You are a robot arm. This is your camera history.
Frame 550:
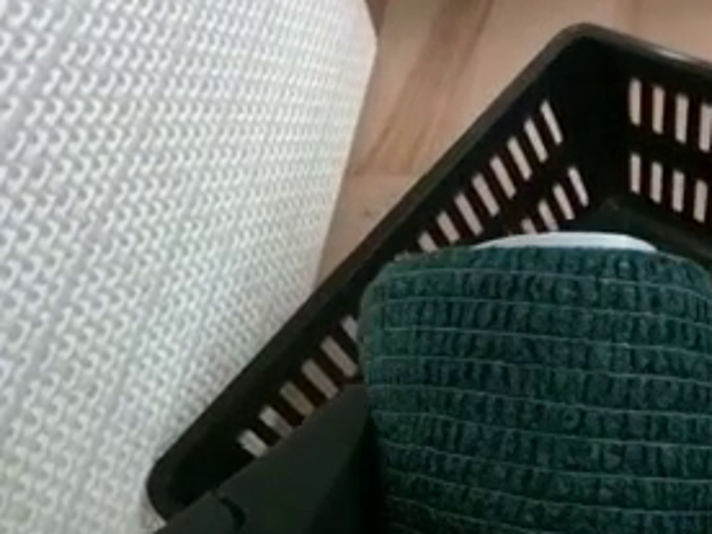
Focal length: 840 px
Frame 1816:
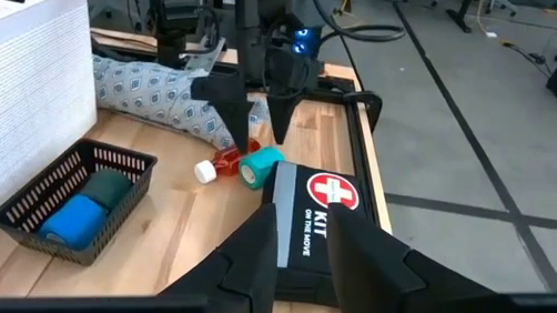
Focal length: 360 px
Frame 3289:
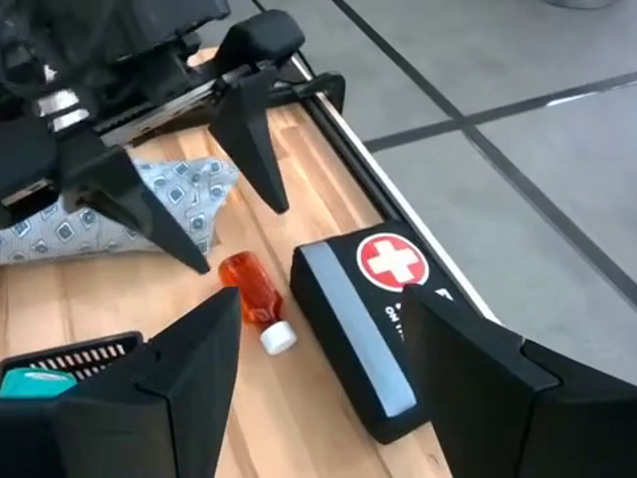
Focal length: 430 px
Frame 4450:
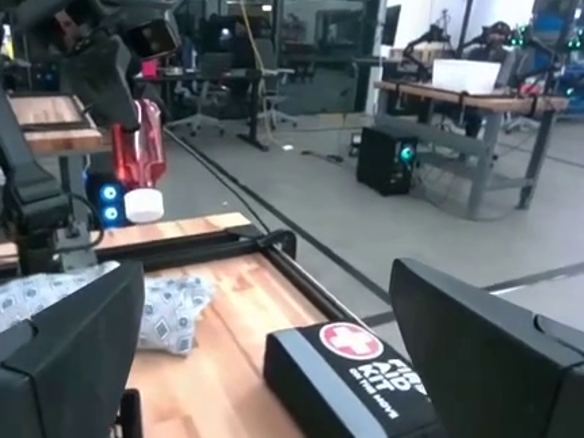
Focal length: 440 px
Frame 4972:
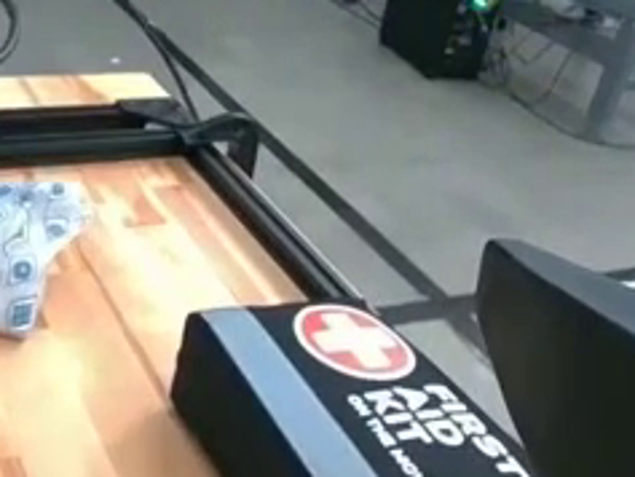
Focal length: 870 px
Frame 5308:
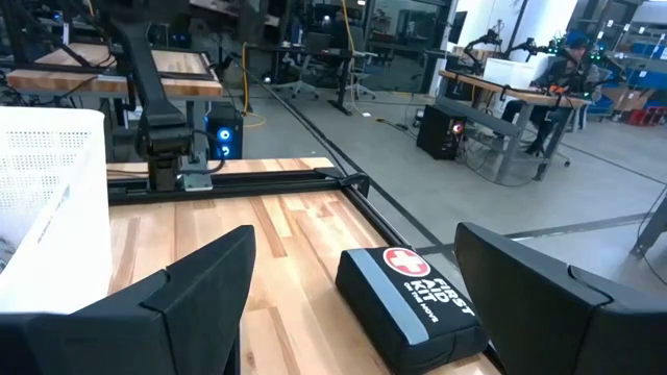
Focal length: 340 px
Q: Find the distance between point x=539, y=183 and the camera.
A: 344.5 cm.
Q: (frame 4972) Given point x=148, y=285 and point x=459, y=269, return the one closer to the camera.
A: Point x=148, y=285.
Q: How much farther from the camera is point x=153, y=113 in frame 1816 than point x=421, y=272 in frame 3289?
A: 17.5 cm.
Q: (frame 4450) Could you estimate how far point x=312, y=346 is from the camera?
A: 47.2 cm.
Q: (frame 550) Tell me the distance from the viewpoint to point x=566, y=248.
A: 8.0 cm.
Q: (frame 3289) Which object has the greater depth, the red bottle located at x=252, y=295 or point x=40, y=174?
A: The red bottle located at x=252, y=295.
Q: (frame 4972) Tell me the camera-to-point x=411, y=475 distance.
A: 41.4 cm.
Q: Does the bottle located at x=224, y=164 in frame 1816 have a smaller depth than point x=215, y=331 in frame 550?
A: Nope.
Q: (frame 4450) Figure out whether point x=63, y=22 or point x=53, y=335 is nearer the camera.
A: Point x=53, y=335.
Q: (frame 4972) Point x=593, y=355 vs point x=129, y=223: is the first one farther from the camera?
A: Nope.
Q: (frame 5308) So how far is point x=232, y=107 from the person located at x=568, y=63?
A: 294.6 cm.
